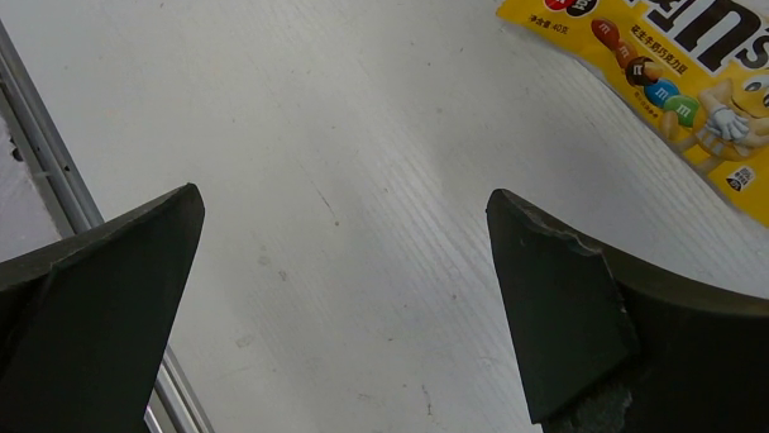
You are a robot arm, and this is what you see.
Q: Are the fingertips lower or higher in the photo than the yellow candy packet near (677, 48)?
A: Lower.
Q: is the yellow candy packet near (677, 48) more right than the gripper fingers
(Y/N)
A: Y.
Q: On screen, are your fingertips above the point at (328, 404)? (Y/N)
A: Y.
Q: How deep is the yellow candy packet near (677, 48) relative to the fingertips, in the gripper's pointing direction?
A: 6.6 centimeters.
